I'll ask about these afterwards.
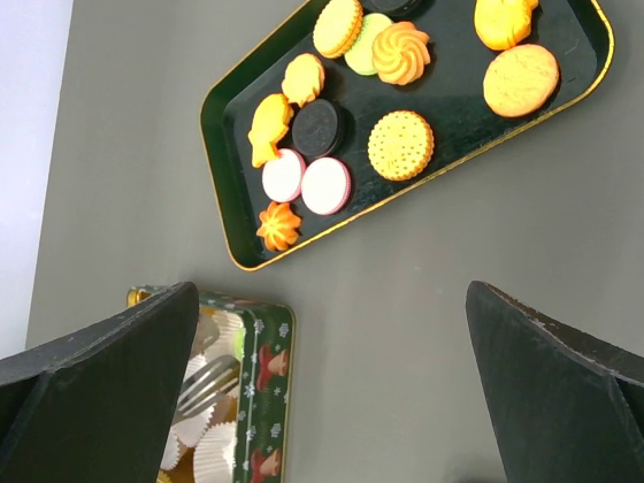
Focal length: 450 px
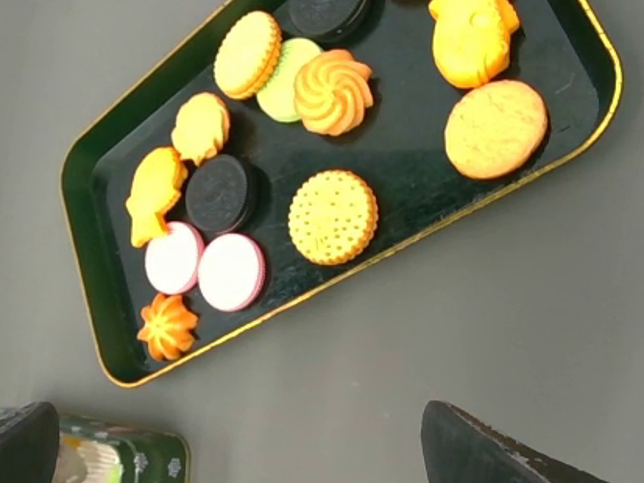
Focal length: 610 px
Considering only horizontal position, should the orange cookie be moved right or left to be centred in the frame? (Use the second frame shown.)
Left.
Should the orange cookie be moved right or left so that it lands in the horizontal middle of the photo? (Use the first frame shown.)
Left.
